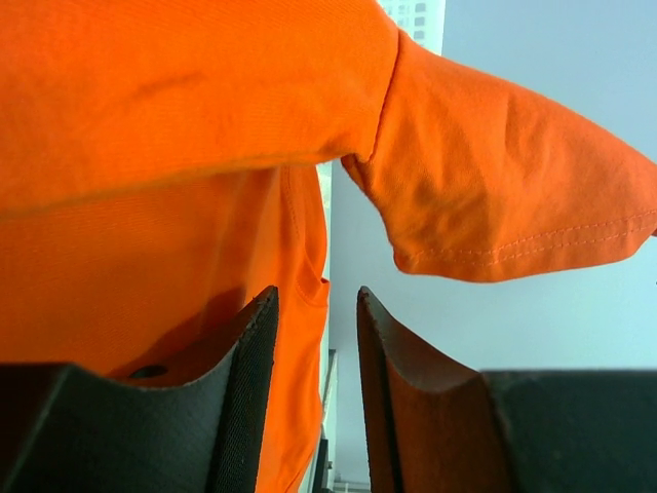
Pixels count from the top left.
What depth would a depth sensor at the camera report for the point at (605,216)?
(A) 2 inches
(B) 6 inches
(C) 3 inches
B
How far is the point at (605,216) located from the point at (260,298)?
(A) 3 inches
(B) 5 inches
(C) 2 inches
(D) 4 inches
B
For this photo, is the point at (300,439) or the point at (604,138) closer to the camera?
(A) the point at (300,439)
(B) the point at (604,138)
B
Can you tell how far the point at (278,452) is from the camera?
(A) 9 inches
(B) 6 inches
A
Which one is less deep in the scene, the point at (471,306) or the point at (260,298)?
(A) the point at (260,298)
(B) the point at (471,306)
A
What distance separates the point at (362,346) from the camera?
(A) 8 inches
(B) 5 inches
B
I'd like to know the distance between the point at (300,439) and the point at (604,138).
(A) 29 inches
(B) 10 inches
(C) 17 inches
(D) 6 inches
B
